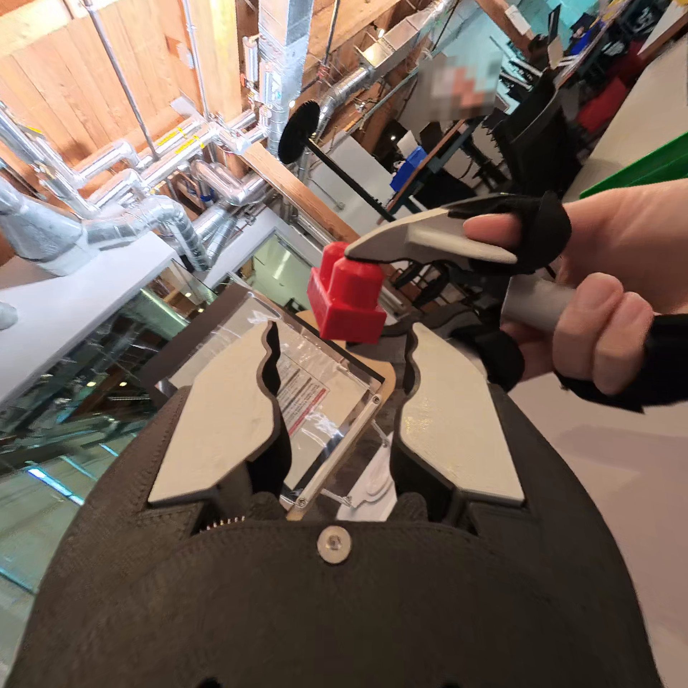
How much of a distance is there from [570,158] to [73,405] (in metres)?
5.22

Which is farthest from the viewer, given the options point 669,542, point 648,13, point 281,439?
point 648,13

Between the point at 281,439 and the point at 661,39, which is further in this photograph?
the point at 661,39

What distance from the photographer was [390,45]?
4046 mm

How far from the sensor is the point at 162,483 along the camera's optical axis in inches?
2.45

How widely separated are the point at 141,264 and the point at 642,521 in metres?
3.16

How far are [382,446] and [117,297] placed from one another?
276.7 centimetres

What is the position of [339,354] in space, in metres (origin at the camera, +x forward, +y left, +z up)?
(0.522, 0.009, -0.020)

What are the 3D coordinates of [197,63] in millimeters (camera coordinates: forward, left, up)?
(2351, 1192, 2281)

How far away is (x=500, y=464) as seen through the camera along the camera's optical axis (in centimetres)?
6.8

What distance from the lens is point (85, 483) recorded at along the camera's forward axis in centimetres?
462.5

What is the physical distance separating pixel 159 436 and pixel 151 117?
12.659 feet

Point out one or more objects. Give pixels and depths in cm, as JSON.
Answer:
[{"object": "green bin", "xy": [648, 167], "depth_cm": 41.4}, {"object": "red block", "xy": [346, 297], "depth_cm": 14.2}, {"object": "pale table", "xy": [614, 465], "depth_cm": 26.9}]

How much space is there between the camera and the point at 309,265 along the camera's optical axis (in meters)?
4.46

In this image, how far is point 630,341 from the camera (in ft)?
0.36

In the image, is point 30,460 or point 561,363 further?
point 30,460

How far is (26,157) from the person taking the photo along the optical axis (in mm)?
1591

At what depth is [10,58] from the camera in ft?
5.76
